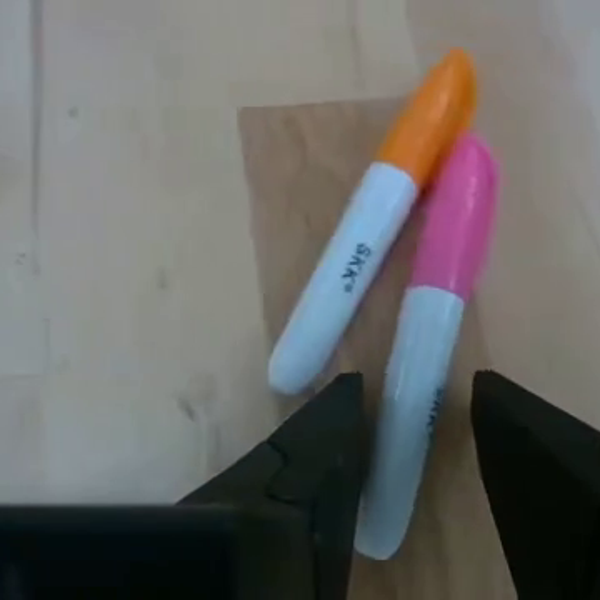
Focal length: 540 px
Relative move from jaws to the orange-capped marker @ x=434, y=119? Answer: Right 0.1 in; up 2.1 in; forward 1.1 in.
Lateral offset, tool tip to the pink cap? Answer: Right 0.3 in.
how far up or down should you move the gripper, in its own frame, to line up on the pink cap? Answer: Up 1.4 in.
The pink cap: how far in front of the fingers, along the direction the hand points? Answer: Approximately 0.6 in.
